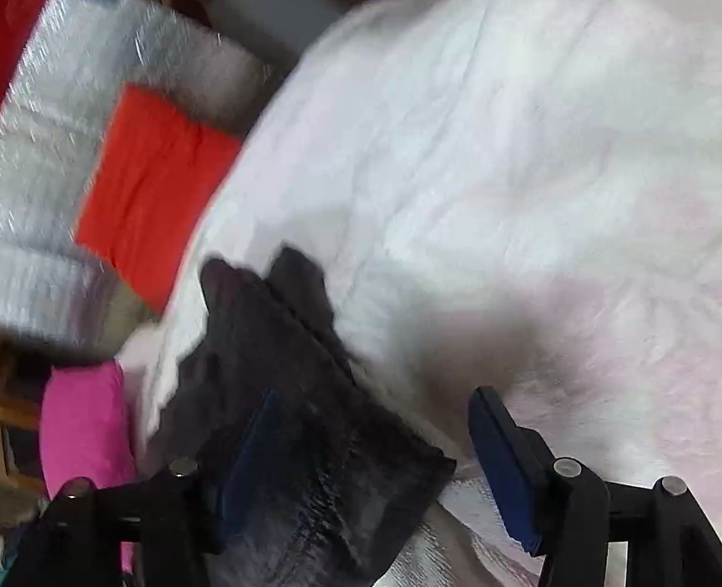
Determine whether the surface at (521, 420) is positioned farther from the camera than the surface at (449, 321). No.
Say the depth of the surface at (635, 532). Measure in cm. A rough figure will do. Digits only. 6
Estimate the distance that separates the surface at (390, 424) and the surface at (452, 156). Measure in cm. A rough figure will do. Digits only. 15
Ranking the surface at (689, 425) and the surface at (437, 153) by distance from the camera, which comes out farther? surface at (437, 153)
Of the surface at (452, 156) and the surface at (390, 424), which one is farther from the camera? surface at (452, 156)
